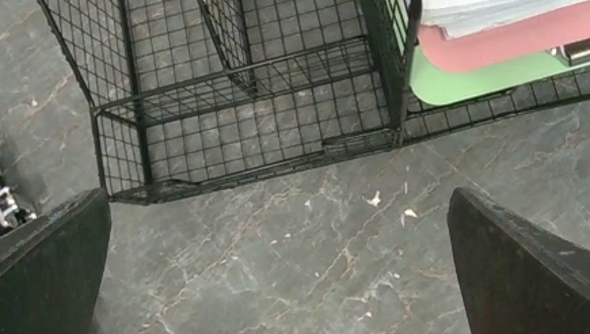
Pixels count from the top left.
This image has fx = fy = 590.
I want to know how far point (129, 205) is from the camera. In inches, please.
It's 17.1in away.

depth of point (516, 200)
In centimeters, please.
Depth: 39.0cm.

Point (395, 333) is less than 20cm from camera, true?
no

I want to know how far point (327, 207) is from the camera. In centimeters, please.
41.0cm, roughly.

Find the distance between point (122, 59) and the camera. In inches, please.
17.8in, roughly.

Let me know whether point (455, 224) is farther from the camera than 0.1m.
yes

